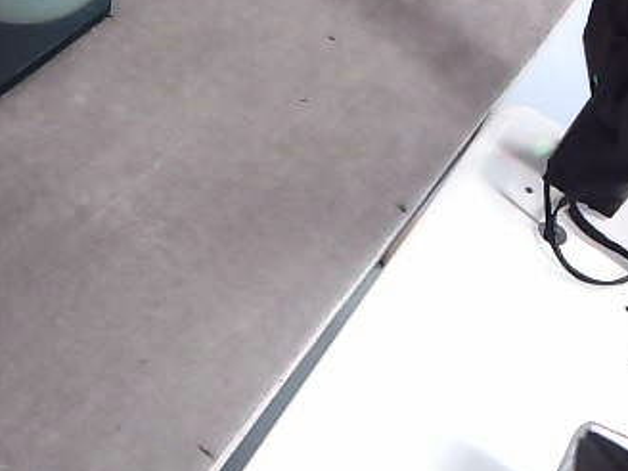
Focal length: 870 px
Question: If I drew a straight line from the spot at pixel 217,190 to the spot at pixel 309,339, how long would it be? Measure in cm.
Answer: 11.5 cm

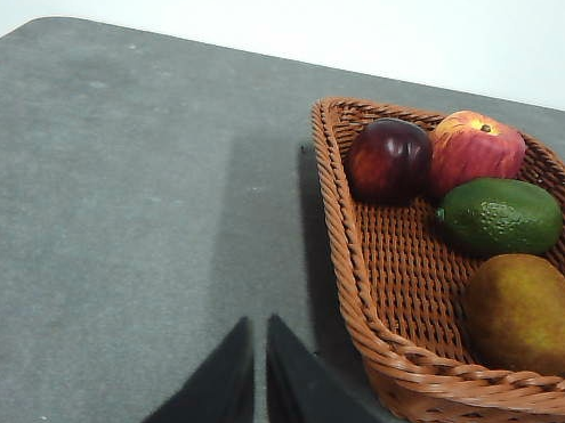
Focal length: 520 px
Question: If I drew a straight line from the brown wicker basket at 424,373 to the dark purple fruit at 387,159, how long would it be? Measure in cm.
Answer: 19.6 cm

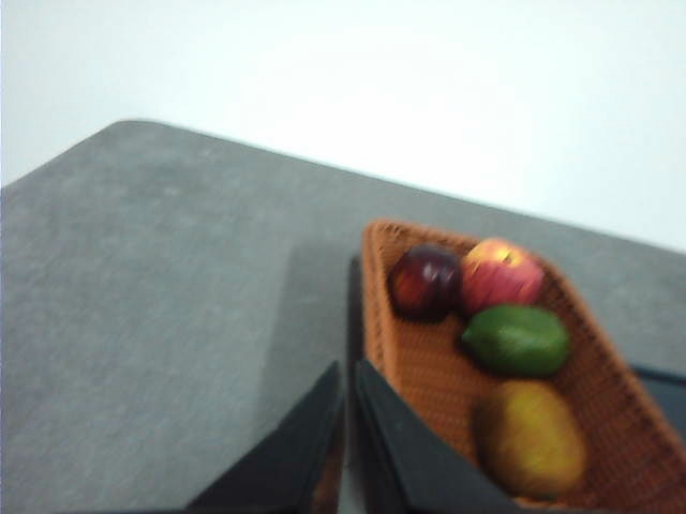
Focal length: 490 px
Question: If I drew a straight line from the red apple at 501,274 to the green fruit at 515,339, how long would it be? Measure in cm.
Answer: 6.2 cm

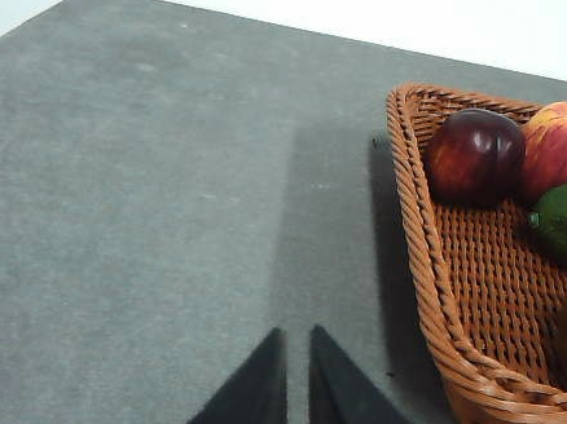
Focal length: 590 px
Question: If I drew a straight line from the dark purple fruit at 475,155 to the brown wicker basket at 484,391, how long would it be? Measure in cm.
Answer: 19.6 cm

